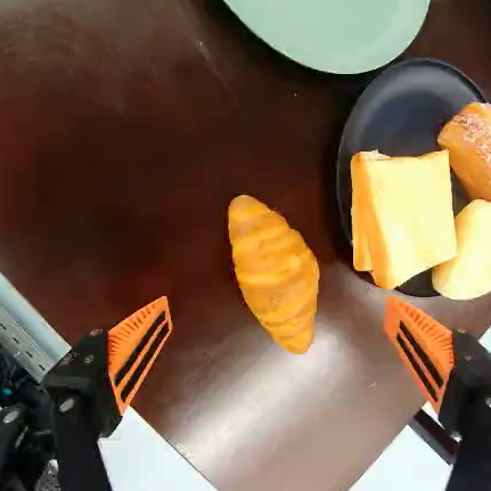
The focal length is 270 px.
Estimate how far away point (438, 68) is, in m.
0.29
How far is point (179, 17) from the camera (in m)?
0.21
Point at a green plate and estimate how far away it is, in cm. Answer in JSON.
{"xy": [341, 13], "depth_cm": 24.2}
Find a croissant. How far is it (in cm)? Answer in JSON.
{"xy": [275, 264], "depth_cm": 20.4}
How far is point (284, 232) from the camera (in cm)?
21.3
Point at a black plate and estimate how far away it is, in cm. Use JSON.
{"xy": [399, 115], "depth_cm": 28.5}
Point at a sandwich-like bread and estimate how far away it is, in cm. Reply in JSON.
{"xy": [483, 263], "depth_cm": 27.8}
